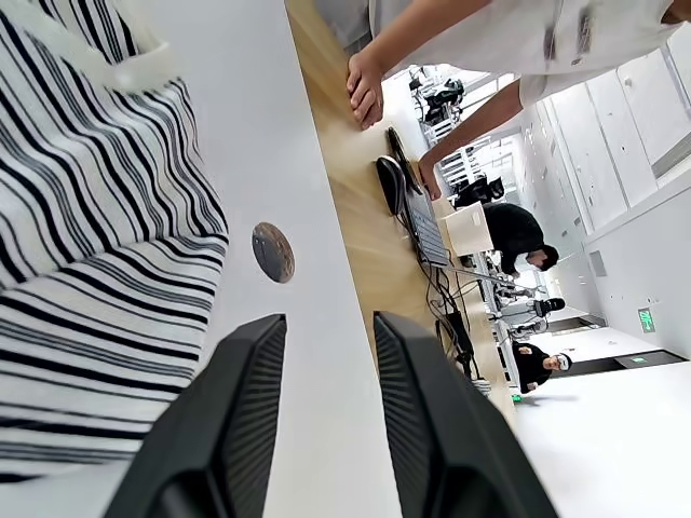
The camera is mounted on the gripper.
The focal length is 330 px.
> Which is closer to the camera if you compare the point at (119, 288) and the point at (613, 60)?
The point at (119, 288).
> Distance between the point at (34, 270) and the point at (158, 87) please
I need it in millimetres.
127 millimetres.
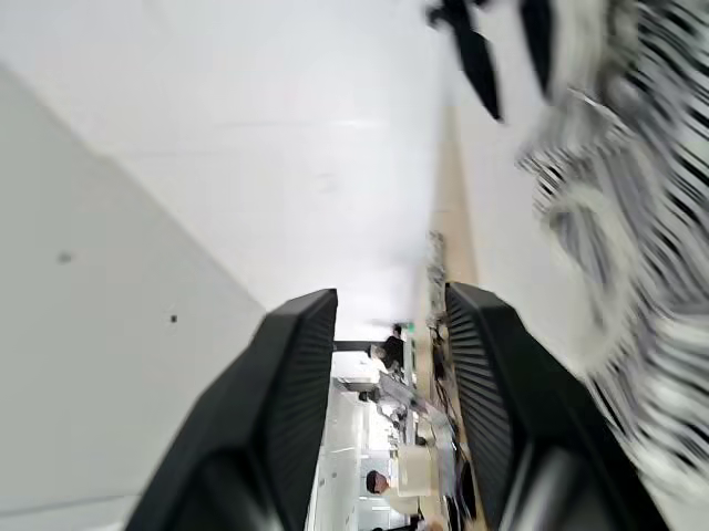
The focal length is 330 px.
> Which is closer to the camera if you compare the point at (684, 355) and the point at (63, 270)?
The point at (684, 355).
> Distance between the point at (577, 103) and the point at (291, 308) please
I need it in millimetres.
302 millimetres.
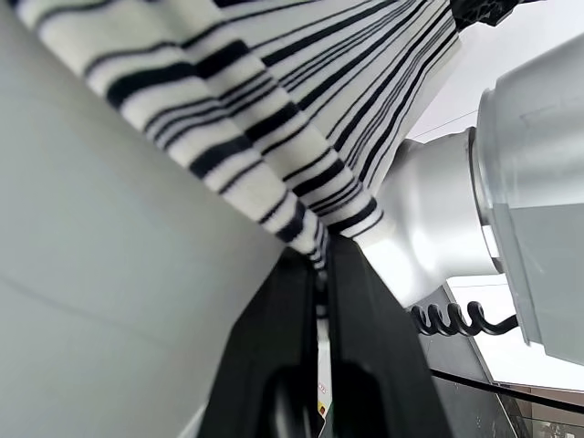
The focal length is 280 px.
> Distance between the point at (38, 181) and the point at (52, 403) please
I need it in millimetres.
52 millimetres.
